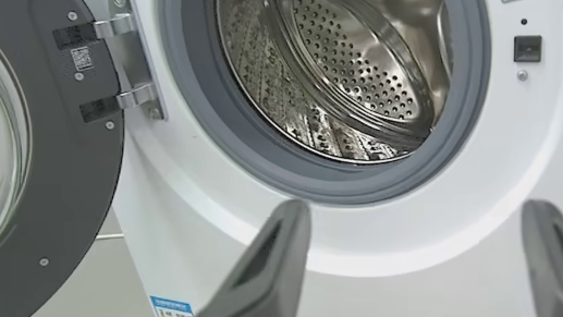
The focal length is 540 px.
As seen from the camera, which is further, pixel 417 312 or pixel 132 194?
pixel 132 194

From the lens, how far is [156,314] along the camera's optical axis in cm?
80.8

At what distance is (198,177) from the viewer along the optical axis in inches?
26.45

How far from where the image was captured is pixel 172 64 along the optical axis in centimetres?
62.0

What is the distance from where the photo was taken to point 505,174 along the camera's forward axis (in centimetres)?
47.2

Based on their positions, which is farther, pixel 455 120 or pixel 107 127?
pixel 107 127

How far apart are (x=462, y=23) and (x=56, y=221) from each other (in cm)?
44.4

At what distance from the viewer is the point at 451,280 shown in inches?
21.01

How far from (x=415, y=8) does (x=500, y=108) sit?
428mm

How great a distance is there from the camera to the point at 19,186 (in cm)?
57.0

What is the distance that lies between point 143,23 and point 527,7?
1.299ft

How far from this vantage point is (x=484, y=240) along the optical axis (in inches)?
19.49

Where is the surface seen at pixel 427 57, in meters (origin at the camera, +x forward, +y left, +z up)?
(0.855, -0.234, 0.167)

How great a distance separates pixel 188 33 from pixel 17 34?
151 millimetres

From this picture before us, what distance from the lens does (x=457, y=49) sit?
0.449m

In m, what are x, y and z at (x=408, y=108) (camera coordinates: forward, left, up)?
(0.905, -0.215, 0.088)

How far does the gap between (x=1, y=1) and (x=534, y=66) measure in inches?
18.30

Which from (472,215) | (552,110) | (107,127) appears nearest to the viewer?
(552,110)

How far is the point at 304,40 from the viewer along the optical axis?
37.58 inches

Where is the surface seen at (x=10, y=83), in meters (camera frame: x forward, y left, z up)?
(0.546, 0.237, 0.066)

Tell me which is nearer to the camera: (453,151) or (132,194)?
(453,151)

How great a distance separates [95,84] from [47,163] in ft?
0.300

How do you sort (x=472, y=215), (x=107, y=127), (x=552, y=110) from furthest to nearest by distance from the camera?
1. (x=107, y=127)
2. (x=472, y=215)
3. (x=552, y=110)
